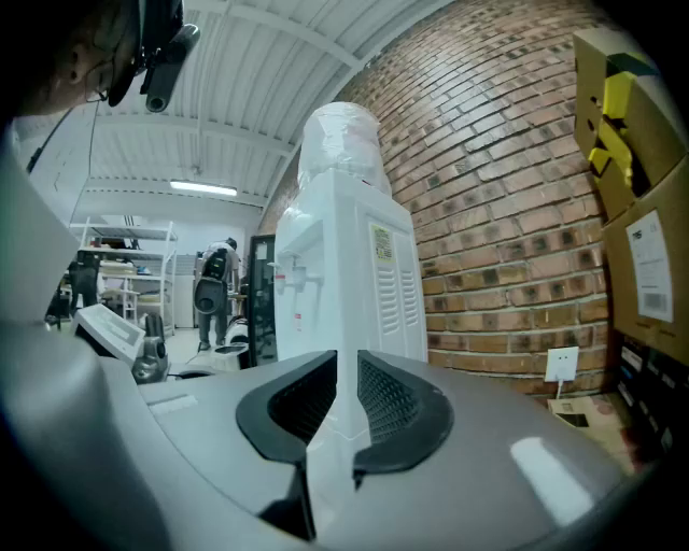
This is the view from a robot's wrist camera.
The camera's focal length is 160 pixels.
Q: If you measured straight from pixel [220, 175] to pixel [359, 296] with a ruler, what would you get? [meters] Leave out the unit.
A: 3.723
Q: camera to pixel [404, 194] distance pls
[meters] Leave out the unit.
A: 0.594
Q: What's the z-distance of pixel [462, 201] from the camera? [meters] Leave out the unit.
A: 0.422
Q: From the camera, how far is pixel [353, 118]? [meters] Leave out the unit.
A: 0.397
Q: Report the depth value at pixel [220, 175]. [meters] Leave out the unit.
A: 2.377
